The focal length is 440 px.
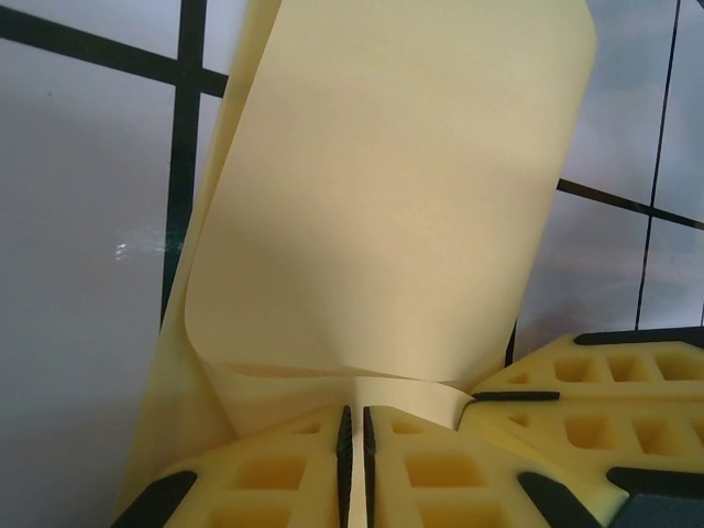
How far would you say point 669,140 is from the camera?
0.636ft

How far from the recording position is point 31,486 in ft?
0.20

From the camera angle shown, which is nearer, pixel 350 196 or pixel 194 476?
pixel 194 476

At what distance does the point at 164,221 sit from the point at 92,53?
2.5 centimetres

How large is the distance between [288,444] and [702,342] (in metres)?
0.11

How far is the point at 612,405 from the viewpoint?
0.10 m

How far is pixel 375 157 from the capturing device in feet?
0.31

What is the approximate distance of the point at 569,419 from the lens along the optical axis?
0.10 meters

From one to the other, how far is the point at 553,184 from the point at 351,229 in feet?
0.26

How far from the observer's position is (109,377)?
66 mm

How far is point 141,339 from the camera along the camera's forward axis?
0.226 feet

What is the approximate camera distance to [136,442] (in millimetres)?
70

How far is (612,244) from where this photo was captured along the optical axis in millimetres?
169

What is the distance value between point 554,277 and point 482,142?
58 mm

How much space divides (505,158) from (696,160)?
16.7cm

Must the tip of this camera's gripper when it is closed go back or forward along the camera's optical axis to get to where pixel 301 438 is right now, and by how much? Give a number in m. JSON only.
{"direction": "back", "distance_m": 0.019}

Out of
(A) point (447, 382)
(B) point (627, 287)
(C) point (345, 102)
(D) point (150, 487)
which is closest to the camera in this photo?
(D) point (150, 487)

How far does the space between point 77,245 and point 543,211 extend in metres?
0.12

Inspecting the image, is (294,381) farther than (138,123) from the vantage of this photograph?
Yes

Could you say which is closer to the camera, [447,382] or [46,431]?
[46,431]

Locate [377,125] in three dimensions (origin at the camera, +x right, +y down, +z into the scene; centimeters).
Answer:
(0.6, -3.0, 9.3)

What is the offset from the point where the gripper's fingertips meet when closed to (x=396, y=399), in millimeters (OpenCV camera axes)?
(10, -2, 12)

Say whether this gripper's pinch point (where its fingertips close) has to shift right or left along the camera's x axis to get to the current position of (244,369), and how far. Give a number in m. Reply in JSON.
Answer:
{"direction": "left", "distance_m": 0.021}

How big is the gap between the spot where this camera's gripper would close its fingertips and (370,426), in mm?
13

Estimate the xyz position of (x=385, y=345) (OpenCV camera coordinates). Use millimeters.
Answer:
(8, 19, 102)

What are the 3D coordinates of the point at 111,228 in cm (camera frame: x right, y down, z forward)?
(-3.6, -0.6, 6.5)

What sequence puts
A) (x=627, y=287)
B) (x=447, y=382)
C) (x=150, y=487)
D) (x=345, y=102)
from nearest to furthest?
(x=150, y=487), (x=345, y=102), (x=447, y=382), (x=627, y=287)
